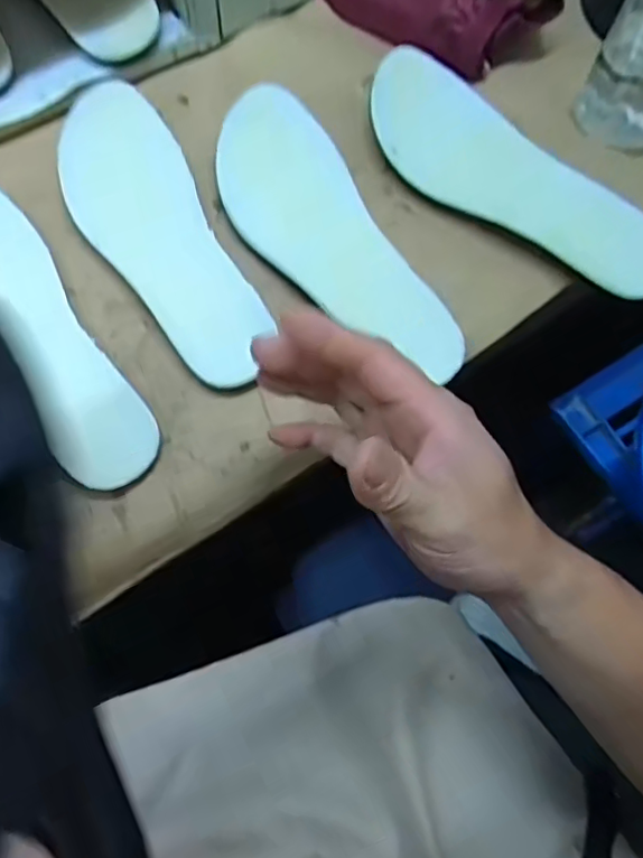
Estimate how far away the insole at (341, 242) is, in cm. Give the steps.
Endpoints: (243, 95), (441, 384)
Physical span ≈ 23.2 cm
Span in pixels = √((441 - 243)² + (384 - 95)²) = 350 px
Focal length ≈ 660 px
Depth = focal length · physical span / span in pixels = 660 · 23.2 / 350 = 43.7 cm
